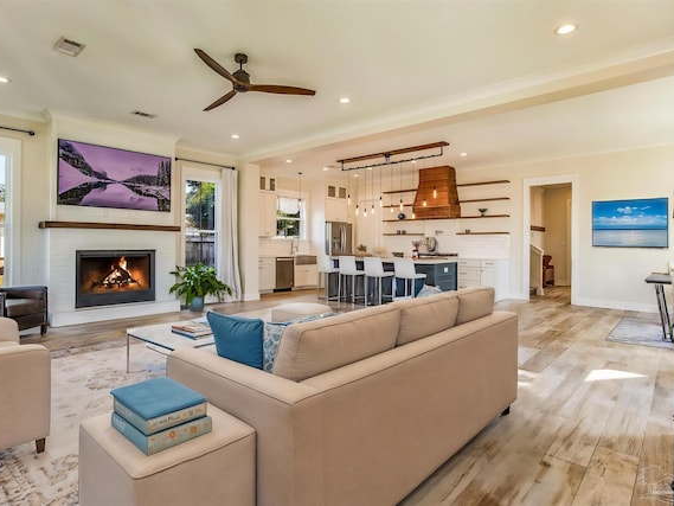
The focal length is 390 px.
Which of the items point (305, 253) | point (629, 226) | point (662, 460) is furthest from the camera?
point (305, 253)

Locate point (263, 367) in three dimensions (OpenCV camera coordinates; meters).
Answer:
(-0.30, 0.47, 1.57)

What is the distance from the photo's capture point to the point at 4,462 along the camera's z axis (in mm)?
1982

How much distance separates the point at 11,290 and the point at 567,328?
707 centimetres

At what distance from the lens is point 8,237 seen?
16.8ft

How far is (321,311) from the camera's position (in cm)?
374

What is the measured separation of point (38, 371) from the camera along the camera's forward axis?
1996mm

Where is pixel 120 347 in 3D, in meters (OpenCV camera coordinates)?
(-2.36, 1.03, 4.16)

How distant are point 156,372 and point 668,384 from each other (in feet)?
14.2

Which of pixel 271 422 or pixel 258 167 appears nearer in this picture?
pixel 271 422

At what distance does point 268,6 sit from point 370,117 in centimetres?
259

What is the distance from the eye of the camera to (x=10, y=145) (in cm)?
509

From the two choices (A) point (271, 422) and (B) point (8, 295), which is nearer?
(A) point (271, 422)

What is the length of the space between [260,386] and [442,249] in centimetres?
852

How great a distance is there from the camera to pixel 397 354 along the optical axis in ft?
5.61

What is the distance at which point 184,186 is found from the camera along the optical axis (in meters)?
6.94

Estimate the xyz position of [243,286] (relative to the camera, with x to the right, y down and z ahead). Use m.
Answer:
(-1.86, 0.66, 7.66)

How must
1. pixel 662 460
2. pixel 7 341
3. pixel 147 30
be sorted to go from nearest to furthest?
pixel 662 460 < pixel 7 341 < pixel 147 30

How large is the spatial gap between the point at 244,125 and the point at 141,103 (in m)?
1.38

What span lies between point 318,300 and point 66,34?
18.7 feet

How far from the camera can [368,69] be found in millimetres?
3842

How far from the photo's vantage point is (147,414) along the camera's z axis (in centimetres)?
114

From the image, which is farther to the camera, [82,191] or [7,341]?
[82,191]
